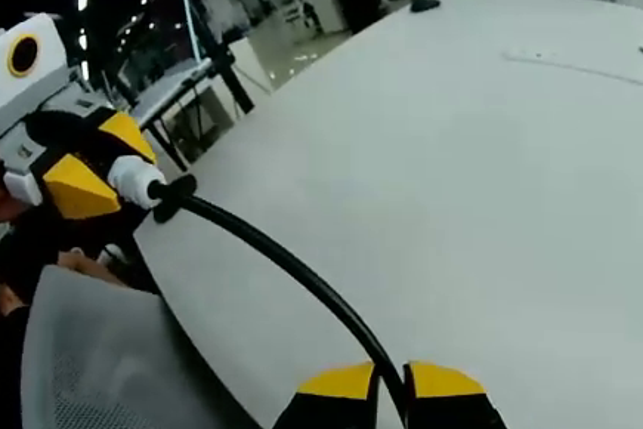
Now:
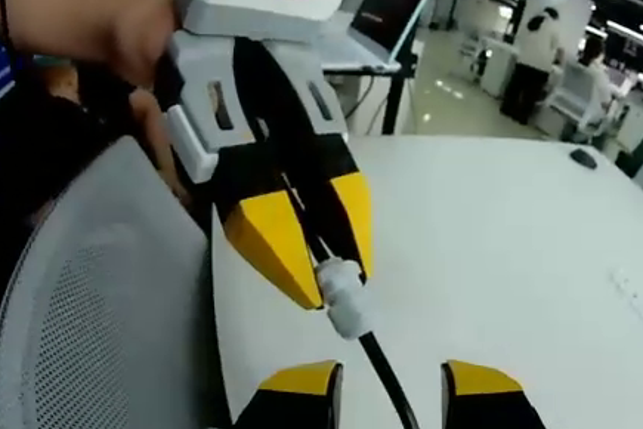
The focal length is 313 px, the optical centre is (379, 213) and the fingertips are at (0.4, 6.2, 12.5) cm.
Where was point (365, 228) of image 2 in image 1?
[140, 137]
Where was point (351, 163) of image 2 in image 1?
[113, 112]
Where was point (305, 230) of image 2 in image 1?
[90, 165]
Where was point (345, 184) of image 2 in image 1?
[110, 124]
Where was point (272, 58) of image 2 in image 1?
[48, 110]
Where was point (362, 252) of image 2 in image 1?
[142, 149]
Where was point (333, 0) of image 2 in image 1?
[55, 49]
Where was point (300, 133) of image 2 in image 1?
[75, 125]
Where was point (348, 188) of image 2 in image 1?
[113, 124]
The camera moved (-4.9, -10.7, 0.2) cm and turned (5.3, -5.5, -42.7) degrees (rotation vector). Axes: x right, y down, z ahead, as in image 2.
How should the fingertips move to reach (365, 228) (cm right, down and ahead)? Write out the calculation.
Same point in image 1: (140, 137)
Lens distortion: too large to triangulate
Depth by eye: about 13.8 cm
Right of the camera = (x - centre x) * depth / focal length = (365 - 379) * 13.8 / 313 = -0.6 cm
Down from the camera = (y - centre y) * depth / focal length = (228 - 213) * 13.8 / 313 = 0.7 cm
Offset = (right, down, depth) - fingertips = (-0.6, 0.7, 13.8) - (0.4, 6.2, 12.5) = (-1.0, -5.5, 1.3) cm
Between the fingers? no
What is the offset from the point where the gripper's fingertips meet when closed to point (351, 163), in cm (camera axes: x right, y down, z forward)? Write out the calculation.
Same point in image 1: (113, 112)
Lens distortion: too large to triangulate
Depth by eye: about 14.7 cm
Right of the camera = (x - centre x) * depth / focal length = (351 - 379) * 14.7 / 313 = -1.3 cm
Down from the camera = (y - centre y) * depth / focal length = (163 - 213) * 14.7 / 313 = -2.3 cm
Offset = (right, down, depth) - fingertips = (-1.3, -2.3, 14.7) - (0.4, 6.2, 12.5) = (-1.7, -8.5, 2.2) cm
Between the fingers? no
